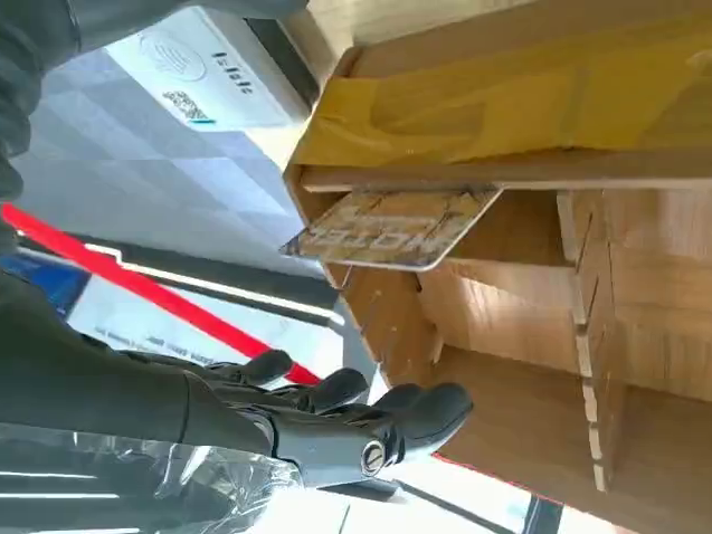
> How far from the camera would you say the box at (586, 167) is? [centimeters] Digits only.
12.2
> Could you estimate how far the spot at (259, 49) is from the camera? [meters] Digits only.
0.192
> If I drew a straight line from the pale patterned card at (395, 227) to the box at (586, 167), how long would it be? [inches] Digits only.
2.0
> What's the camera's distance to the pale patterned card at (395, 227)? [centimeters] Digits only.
13.6
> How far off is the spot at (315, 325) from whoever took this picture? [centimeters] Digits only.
307.5
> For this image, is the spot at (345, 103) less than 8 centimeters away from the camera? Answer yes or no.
no
